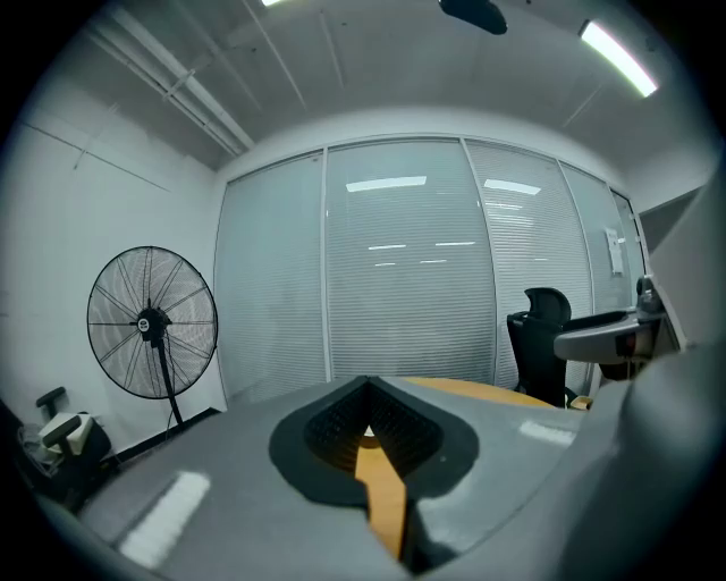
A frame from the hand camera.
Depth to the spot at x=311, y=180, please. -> 108.3 centimeters
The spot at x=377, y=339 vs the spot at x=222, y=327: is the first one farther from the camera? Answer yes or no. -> no
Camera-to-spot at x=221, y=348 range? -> 114.5 centimeters
